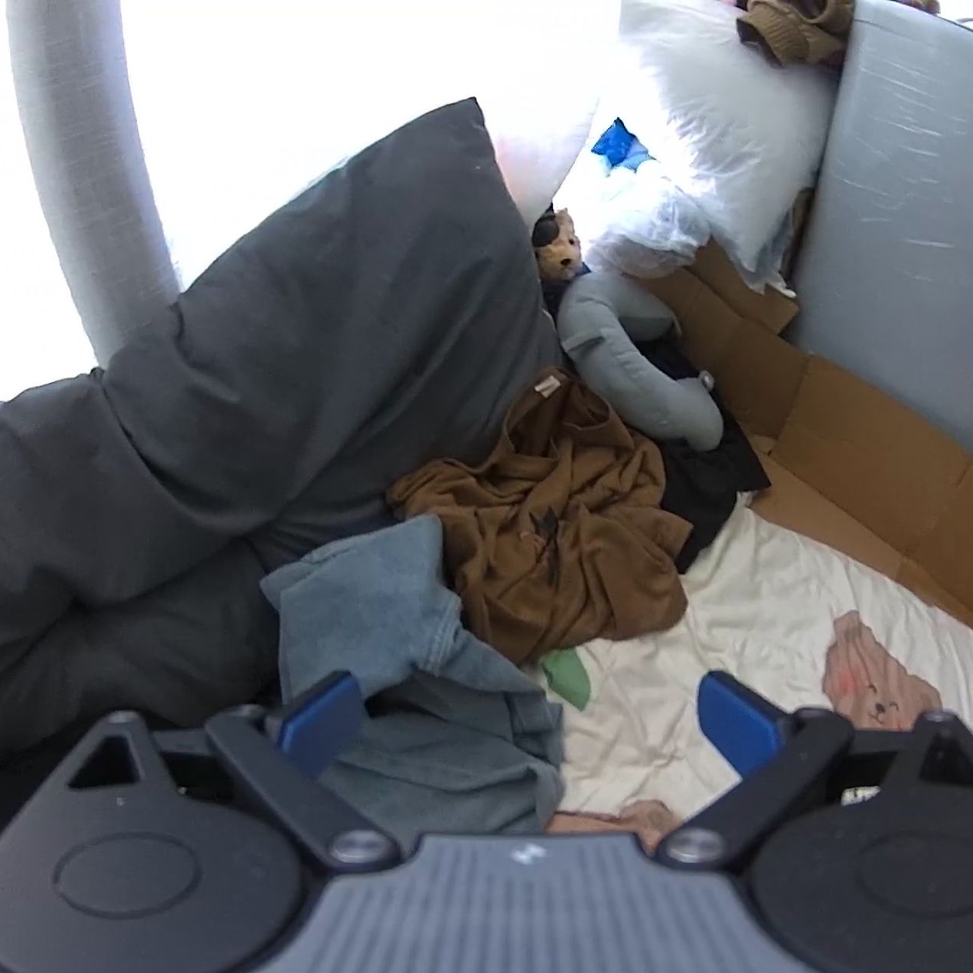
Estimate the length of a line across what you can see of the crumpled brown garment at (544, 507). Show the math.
Actual size: about 27.6 cm
Edge pixels: (498, 435), (627, 638)
Apparent size = sqrt((627 - 498)^2 + (638 - 435)^2) = 241 px
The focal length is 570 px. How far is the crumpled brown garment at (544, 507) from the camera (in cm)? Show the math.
Distance from the camera = focal length * actual size / apparent size = 570 * 27.6 / 241 = 65.3 cm
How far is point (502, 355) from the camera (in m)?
0.638
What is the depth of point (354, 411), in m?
0.524
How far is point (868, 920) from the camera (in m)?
0.040
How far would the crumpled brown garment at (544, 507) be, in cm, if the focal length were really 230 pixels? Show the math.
Distance from the camera = focal length * actual size / apparent size = 230 * 27.6 / 241 = 26.3 cm
